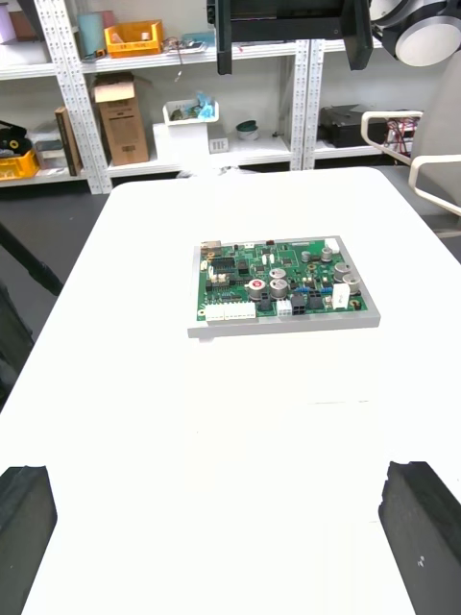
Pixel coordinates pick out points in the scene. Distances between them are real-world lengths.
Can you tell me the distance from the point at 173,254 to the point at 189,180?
15.24 inches

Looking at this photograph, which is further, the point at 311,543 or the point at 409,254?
the point at 409,254

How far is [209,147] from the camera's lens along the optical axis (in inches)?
96.92

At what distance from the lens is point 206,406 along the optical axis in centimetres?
49.0

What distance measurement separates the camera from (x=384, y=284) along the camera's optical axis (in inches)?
26.12

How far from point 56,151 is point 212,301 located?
247.4cm

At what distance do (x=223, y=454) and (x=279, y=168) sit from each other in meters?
2.413

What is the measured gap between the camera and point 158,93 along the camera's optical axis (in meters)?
2.422

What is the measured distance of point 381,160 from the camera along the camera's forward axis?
2.499 m

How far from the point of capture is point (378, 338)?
1.855ft

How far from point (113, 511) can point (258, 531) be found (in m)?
0.154

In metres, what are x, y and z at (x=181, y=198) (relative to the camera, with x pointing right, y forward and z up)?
(-0.117, 0.971, 0.278)

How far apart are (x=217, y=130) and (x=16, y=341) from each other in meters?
2.243

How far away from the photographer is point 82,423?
1.573 feet

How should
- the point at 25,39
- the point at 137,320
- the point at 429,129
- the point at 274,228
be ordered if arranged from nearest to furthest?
1. the point at 137,320
2. the point at 274,228
3. the point at 429,129
4. the point at 25,39

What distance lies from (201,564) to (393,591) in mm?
174

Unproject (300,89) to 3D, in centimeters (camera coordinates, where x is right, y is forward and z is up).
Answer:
(43.5, 223.3, 129.3)

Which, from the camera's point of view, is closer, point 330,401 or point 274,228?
point 330,401

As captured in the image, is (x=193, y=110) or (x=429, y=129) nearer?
(x=429, y=129)

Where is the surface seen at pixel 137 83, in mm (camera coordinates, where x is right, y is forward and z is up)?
(-566, 2366, 1414)

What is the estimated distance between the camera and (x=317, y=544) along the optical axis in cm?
36.3

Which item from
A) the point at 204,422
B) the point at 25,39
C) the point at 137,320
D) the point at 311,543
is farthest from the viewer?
the point at 25,39

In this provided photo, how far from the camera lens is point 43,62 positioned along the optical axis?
2.126 metres
